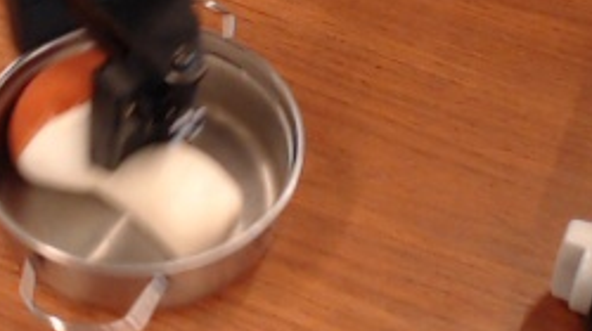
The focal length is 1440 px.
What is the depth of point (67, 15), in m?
0.461
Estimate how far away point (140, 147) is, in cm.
44.1
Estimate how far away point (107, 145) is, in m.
0.421
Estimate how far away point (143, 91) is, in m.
0.404
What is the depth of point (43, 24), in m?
0.458
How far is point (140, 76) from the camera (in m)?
0.399
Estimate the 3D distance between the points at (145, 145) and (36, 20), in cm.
5.4
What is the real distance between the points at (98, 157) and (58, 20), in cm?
5.3
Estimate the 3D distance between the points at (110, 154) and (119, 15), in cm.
5.0
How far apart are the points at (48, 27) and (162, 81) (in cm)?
7.0
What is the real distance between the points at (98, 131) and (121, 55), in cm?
2.9
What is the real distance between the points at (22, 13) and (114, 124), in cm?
6.0
